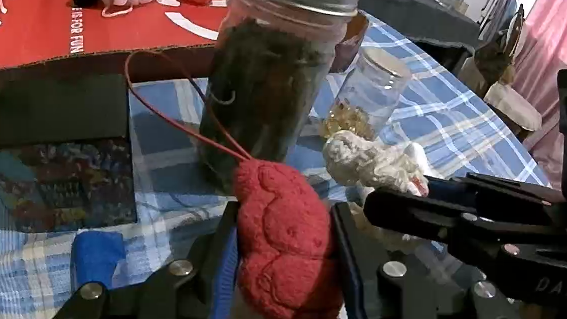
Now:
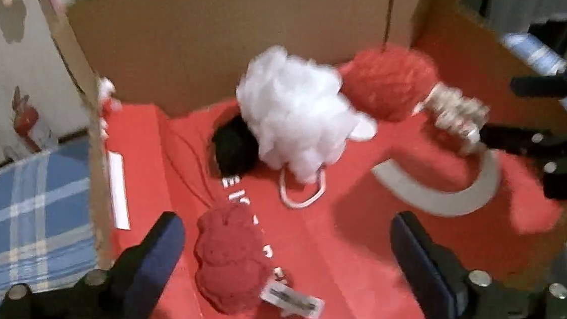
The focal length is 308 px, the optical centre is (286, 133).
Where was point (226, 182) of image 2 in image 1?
[74, 8]
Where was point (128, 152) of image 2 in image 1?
out of view
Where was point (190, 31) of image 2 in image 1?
out of view
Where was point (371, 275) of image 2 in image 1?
[136, 44]
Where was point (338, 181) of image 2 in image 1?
[140, 12]
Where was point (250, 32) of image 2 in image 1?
out of view
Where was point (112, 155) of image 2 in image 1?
out of view
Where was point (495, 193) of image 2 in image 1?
hidden
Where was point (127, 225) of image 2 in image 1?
out of view
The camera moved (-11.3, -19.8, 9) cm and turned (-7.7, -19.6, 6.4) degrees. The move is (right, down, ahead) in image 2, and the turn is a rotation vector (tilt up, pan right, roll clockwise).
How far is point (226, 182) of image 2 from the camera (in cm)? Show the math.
Match in image 1: (74, 8)
Lens distortion: too large to triangulate
Depth by eye ≈ 23.0 cm
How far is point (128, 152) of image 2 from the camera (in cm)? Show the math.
Match in image 1: out of view, so can't triangulate
Depth by eye ≈ 20.3 cm
